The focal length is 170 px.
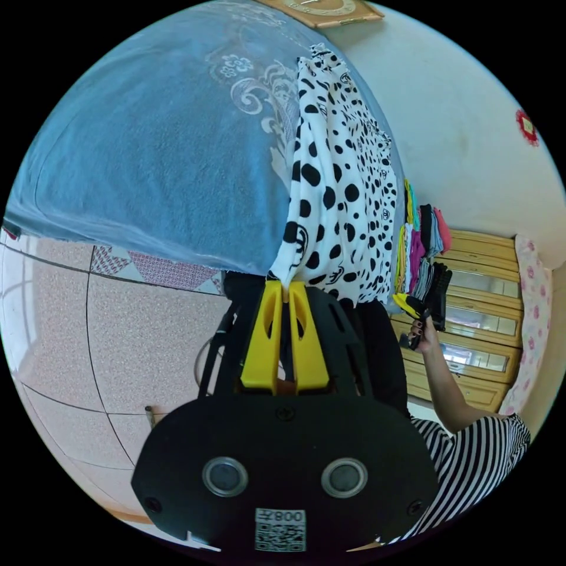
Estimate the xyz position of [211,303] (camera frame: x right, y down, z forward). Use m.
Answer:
(-0.382, 0.079, 0.802)

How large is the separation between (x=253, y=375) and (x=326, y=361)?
3.3 centimetres

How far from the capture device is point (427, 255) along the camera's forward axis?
4.339ft

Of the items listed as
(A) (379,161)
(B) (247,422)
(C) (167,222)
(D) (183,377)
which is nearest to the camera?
(B) (247,422)

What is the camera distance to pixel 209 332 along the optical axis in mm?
816

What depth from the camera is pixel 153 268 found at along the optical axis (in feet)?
1.880

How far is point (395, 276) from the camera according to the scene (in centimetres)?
82.1

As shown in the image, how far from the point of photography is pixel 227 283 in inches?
25.85

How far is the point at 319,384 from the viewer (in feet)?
0.200

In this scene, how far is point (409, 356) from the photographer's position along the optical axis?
1620mm

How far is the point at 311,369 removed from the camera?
0.217ft

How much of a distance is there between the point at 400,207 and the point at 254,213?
1152mm

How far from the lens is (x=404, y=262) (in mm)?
811

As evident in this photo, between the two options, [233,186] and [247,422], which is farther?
[233,186]

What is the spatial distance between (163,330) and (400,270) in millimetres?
1287

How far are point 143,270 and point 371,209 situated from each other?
87.4 cm

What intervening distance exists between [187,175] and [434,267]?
1.880 m

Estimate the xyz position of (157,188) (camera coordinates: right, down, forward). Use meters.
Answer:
(-0.100, -0.077, 0.091)

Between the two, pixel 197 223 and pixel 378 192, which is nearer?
pixel 197 223

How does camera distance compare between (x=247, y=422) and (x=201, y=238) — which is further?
(x=201, y=238)

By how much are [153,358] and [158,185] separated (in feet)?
2.855

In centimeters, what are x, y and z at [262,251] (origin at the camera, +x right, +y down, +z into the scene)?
(-2.8, -4.4, 19.3)

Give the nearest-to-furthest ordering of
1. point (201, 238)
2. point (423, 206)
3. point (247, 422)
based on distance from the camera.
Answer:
point (247, 422) < point (201, 238) < point (423, 206)
